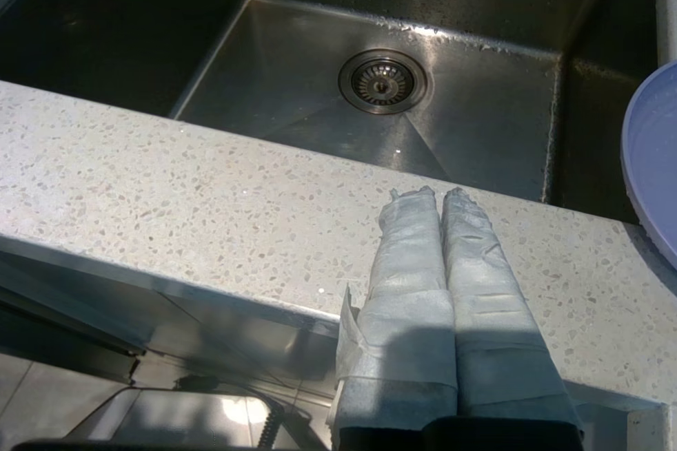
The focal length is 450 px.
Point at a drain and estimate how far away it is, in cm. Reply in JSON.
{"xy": [380, 74], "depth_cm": 64.0}
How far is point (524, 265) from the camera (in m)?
0.245
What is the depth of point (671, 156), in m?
0.268
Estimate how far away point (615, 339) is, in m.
0.224
